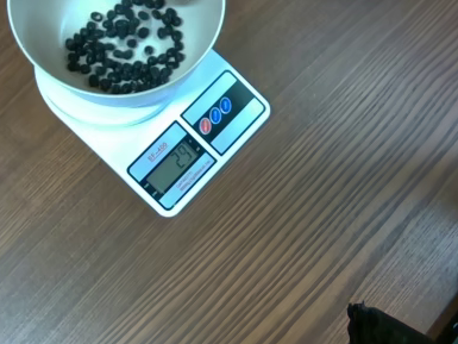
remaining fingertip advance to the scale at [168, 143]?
27.0 centimeters
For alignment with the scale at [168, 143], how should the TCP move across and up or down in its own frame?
0.7 centimeters to the left, 5.1 centimeters down
